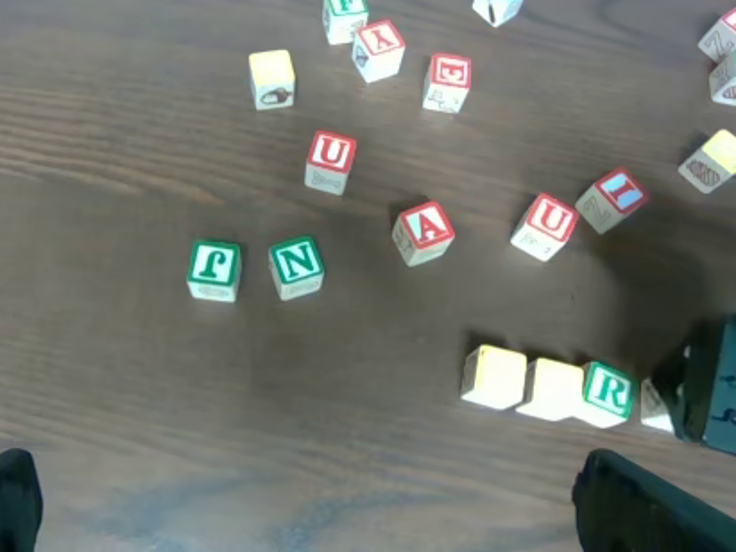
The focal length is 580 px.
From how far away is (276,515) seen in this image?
34.4 centimetres

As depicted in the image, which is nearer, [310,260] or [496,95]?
[310,260]

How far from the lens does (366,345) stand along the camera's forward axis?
1.286ft

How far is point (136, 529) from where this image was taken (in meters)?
0.33

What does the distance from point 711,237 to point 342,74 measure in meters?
0.31

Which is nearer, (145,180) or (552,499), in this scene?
(552,499)

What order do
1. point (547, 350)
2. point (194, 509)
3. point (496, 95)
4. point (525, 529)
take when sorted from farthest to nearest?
point (496, 95) → point (547, 350) → point (525, 529) → point (194, 509)

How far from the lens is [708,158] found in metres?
0.46

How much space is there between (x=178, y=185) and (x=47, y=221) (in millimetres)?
95

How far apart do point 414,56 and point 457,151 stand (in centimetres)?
9.6

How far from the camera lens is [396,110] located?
468 mm

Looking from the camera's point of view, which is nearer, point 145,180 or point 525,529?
point 525,529

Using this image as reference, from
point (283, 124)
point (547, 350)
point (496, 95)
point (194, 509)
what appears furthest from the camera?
point (496, 95)

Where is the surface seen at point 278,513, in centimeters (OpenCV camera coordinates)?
(-5.4, 14.2, 34.5)

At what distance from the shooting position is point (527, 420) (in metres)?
0.39

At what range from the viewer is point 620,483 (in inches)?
3.37

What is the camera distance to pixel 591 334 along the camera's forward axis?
1.379 ft

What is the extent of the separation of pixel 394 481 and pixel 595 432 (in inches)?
5.38

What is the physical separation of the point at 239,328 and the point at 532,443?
0.669ft

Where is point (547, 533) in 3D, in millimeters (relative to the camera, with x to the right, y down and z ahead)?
(108, 157, 366)

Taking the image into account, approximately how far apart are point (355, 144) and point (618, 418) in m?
0.24

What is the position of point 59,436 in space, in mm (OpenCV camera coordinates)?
(-190, 99, 339)

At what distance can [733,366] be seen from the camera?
0.29 metres
